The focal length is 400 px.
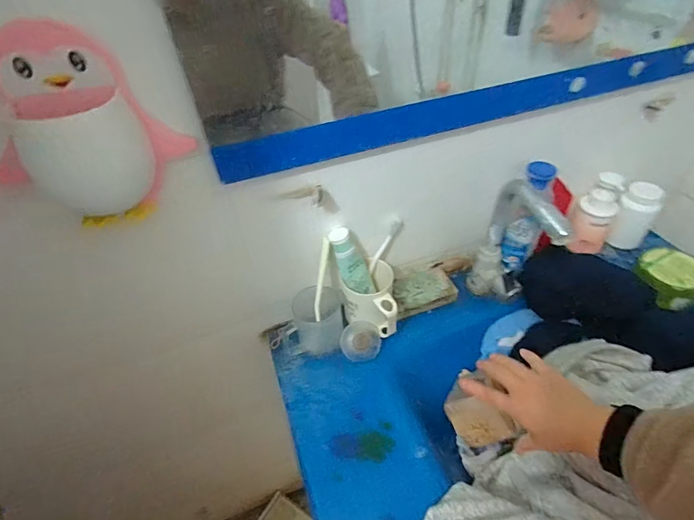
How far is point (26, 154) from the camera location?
0.340m

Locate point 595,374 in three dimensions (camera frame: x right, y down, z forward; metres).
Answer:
(0.352, 0.162, 0.559)

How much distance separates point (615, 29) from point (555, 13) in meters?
0.153

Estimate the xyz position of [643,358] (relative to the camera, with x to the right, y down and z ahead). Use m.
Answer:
(0.413, 0.137, 0.550)

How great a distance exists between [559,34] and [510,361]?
817mm

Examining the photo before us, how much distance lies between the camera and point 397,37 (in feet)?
5.673

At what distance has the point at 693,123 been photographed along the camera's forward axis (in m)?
0.716

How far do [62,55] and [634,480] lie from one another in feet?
2.012

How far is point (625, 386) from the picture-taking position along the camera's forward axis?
0.529 m

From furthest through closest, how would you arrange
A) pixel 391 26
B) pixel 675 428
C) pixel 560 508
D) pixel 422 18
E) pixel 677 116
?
pixel 391 26 > pixel 422 18 > pixel 677 116 > pixel 560 508 > pixel 675 428

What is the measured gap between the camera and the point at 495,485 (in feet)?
1.710

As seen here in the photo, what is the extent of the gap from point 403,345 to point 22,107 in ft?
1.830

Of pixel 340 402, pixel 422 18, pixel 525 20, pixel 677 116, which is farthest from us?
pixel 422 18

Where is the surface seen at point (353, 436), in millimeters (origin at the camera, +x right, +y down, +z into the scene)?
(10, 244, 546)

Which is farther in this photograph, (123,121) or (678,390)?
(678,390)

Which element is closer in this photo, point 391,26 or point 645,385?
point 645,385

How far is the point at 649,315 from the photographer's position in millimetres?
639

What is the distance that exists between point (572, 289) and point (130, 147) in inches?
28.10

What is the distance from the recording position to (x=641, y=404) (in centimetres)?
48.8

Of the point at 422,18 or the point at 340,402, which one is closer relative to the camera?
the point at 340,402

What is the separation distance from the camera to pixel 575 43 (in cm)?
89.5

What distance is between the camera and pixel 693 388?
0.484m

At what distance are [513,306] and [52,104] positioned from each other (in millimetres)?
677
